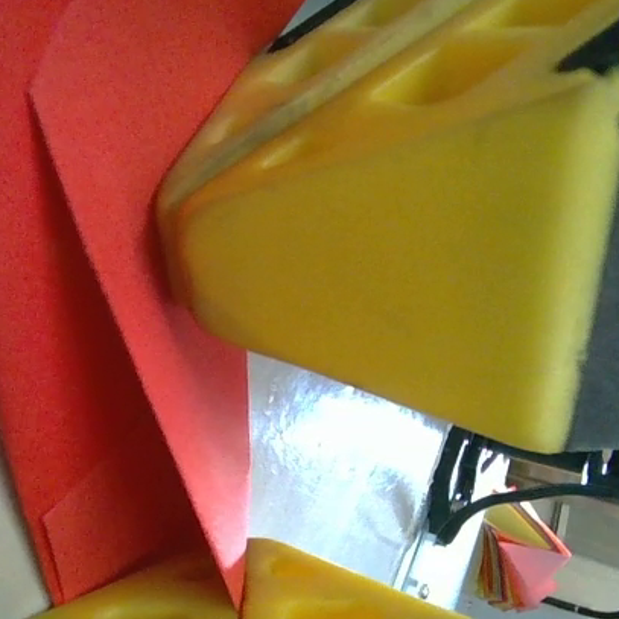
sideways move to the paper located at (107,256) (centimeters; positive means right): -1.4
